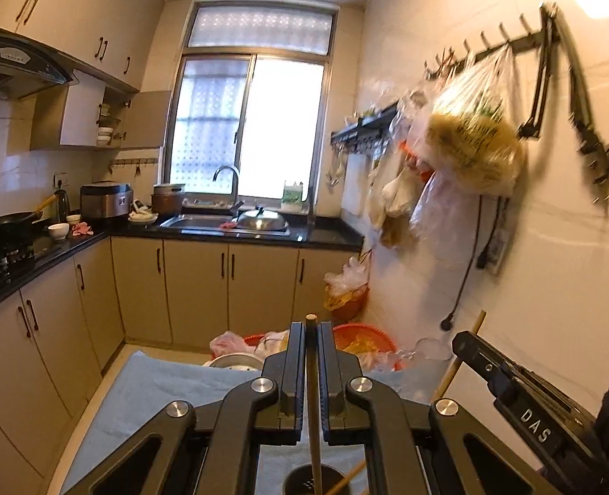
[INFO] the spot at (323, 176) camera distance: 1.86 m
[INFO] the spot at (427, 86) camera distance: 0.66 m
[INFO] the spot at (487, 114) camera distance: 0.39 m
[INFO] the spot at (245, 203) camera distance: 1.89 m
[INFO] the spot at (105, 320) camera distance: 1.21 m
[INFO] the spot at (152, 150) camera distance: 1.66 m
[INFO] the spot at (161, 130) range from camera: 1.64 m
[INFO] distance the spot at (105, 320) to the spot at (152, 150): 1.19 m
